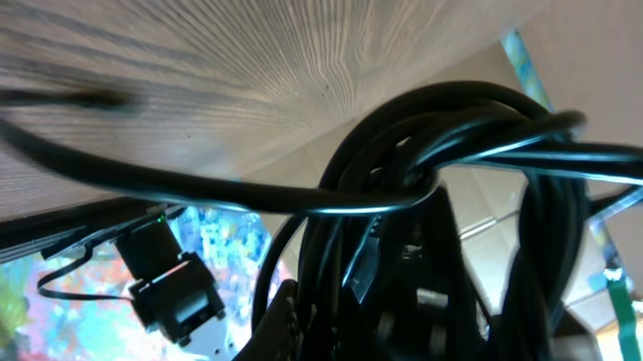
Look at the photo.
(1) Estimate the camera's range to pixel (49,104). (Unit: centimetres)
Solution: about 12.6 cm
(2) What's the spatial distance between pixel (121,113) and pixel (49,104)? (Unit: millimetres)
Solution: about 38 mm
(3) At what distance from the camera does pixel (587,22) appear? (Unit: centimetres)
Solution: about 61.5 cm
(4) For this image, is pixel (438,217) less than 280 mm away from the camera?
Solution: yes
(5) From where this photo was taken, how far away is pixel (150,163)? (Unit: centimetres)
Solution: about 28.5 cm
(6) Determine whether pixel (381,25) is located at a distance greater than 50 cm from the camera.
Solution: no
